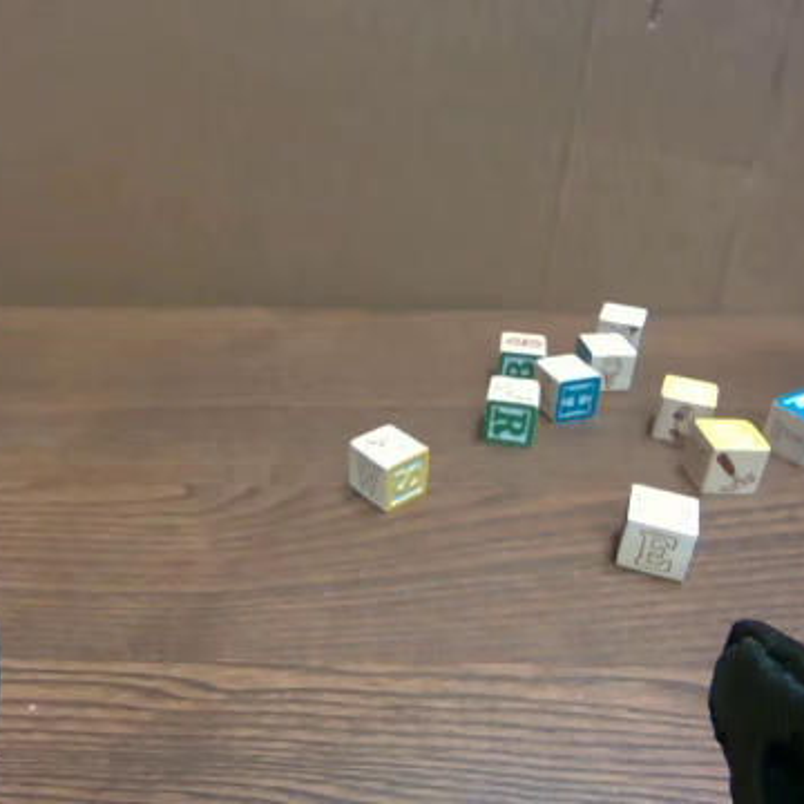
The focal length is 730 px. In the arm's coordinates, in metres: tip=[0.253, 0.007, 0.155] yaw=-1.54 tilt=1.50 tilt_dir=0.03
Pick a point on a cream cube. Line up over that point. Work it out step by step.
Cream cube: at (688, 394)
Where the gripper would land: below the image
Offset right in the image ≈ 0.217 m
Offset up in the image ≈ 0.313 m
Image right, in the arm's axes = (cos(yaw), sin(yaw)) = (cos(-1.54), sin(-1.54)) = (0.031, -1.000)
Image up, in the arm's axes = (-sin(yaw), cos(yaw)) = (1.000, 0.031)
Move = offset right × image right + offset up × image up = 0.217 × (0.031, -1.000) + 0.313 × (1.000, 0.031) = (0.320, -0.207) m
New position = tip + move = (0.253, 0.007) + (0.320, -0.207) = (0.573, -0.200) m
Length of the move = √(0.320² + (-0.207)²) = 0.381 m
Lined up before moving (within 0.02 m)? 0.381 ≥ 0.02, so no
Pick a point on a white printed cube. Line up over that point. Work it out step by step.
White printed cube: at (385, 454)
Where the gripper would land: below the image
Offset right in the image ≈ 0.032 m
Offset up in the image ≈ 0.251 m
Image right, in the arm's axes = (cos(yaw), sin(yaw)) = (cos(-1.54), sin(-1.54)) = (0.031, -1.000)
Image up, in the arm's axes = (-sin(yaw), cos(yaw)) = (1.000, 0.031)
Move = offset right × image right + offset up × image up = 0.032 × (0.031, -1.000) + 0.251 × (1.000, 0.031) = (0.252, -0.024) m
New position = tip + move = (0.253, 0.007) + (0.252, -0.024) = (0.505, -0.017) m
Length of the move = √(0.252² + (-0.024)²) = 0.253 m
Lined up before moving (within 0.02 m)? 0.253 ≥ 0.02, so no
